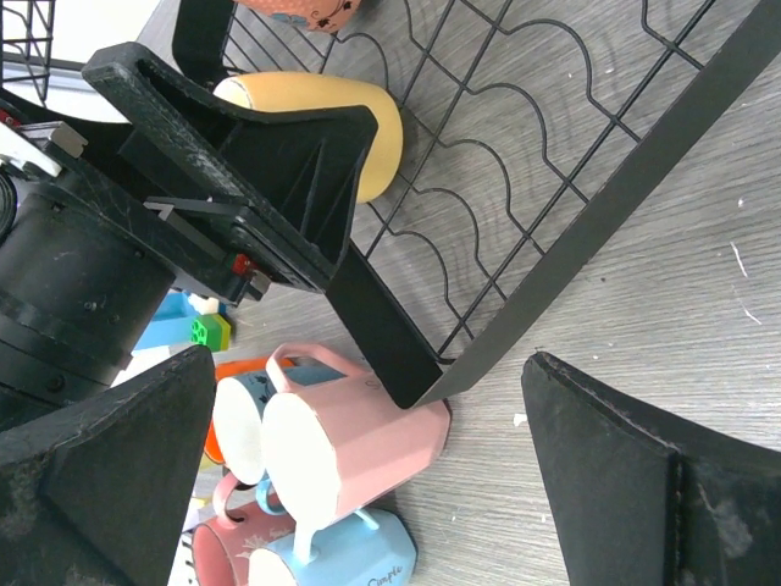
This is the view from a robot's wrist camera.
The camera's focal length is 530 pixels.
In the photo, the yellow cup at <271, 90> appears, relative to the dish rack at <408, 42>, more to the left.
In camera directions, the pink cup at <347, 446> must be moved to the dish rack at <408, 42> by 3.8cm right, 25.8cm up and 5.7cm forward.
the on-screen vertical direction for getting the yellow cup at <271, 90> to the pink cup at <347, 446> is down
